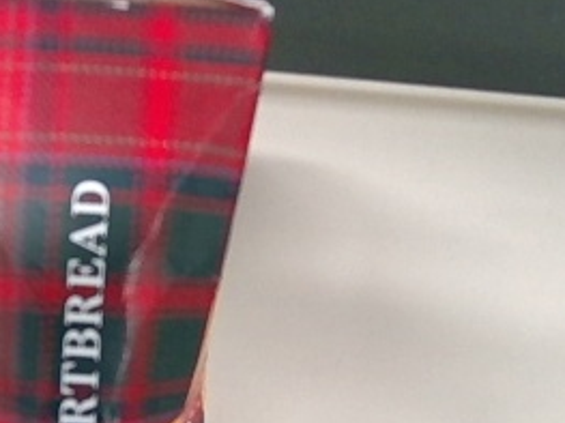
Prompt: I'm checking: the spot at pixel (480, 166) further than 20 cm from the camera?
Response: yes

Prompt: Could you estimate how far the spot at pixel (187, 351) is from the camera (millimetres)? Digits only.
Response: 106

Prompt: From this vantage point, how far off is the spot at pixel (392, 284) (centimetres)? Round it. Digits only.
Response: 30

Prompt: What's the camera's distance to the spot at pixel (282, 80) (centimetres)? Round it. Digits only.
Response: 29

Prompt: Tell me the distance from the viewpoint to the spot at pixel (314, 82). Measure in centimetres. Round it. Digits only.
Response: 29

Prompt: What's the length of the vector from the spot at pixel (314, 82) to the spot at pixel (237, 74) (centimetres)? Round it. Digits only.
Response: 19

